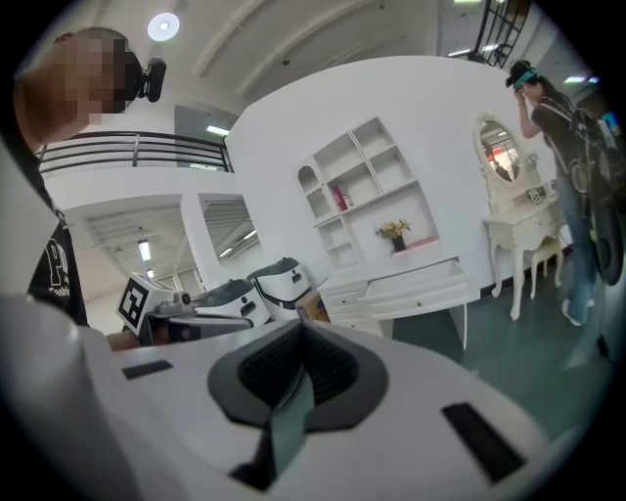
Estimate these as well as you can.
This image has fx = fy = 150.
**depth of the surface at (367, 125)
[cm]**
Approximately 101.8 centimeters.

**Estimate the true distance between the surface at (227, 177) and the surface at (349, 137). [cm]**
Approximately 196.4 centimeters.

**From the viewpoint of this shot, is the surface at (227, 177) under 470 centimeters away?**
Yes.

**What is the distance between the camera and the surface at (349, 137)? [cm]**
Approximately 115.8 centimeters.

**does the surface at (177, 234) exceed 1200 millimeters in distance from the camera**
Yes.

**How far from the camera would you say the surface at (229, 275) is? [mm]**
Approximately 6065 millimeters.

